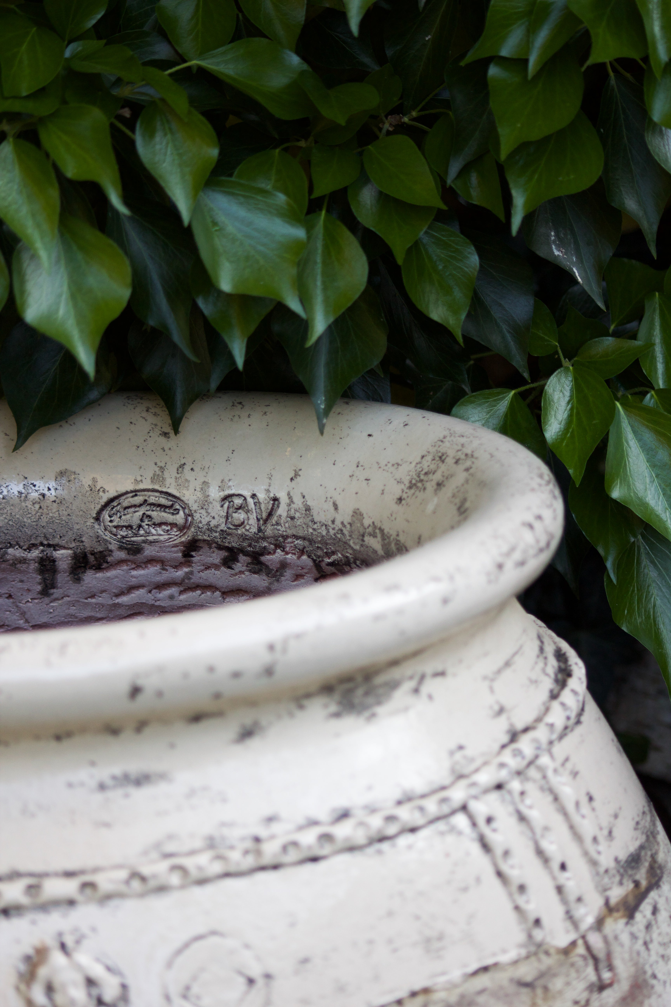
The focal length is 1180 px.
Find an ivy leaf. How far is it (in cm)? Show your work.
Position in the image: (72, 289)
Endpoints: (70, 217), (90, 378)
Size in pixels = √((90 - 70)² + (378 - 217)²) = 162 px
Physical size ≈ 7.6 cm
Depth = focal length · physical size / size in pixels = 1180 · 7.6 / 162 = 55.4 cm
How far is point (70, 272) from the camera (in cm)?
55.0
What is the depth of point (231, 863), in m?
0.44
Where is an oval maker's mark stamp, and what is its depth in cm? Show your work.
Position in the image: (145, 517)
Endpoints: (98, 519), (191, 516)
Size in pixels = √((191 - 98)² + (519 - 516)²) = 93 px
Physical size ≈ 5.8 cm
Depth = focal length · physical size / size in pixels = 1180 · 5.8 / 93 = 73.6 cm
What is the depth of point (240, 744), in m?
0.46
